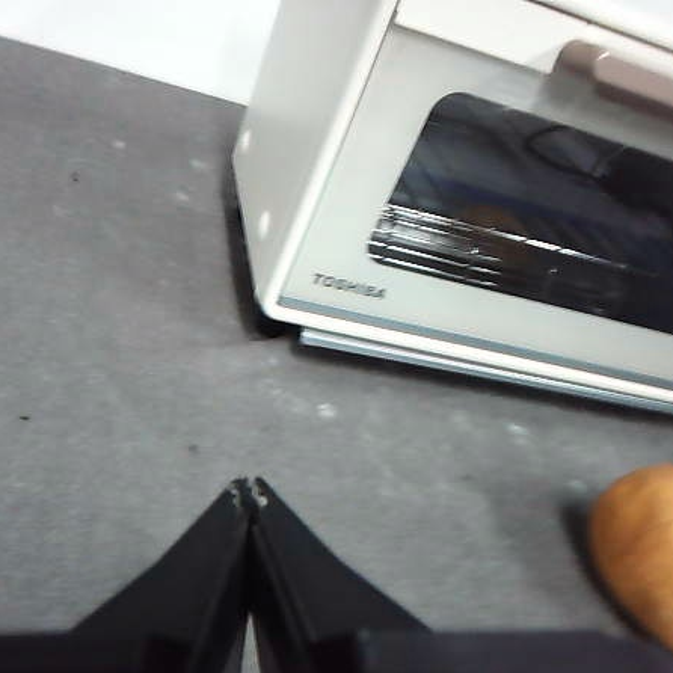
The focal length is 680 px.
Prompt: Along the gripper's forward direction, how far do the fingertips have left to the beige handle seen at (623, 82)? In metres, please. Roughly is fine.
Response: ~0.19 metres

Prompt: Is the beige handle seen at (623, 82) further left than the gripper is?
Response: no

